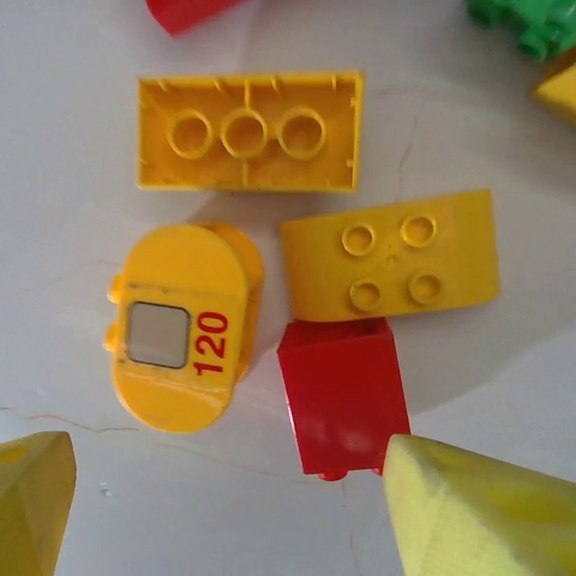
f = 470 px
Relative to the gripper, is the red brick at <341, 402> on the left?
no
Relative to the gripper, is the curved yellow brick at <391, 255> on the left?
no
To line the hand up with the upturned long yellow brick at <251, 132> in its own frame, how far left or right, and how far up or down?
right by 0.6 cm; up by 5.2 cm
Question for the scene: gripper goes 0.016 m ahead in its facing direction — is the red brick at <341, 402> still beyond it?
yes
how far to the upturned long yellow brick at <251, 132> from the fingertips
approx. 8.8 cm
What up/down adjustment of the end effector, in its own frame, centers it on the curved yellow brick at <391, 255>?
up by 2.2 cm
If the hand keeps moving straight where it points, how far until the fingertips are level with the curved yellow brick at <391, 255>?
approx. 5.3 cm
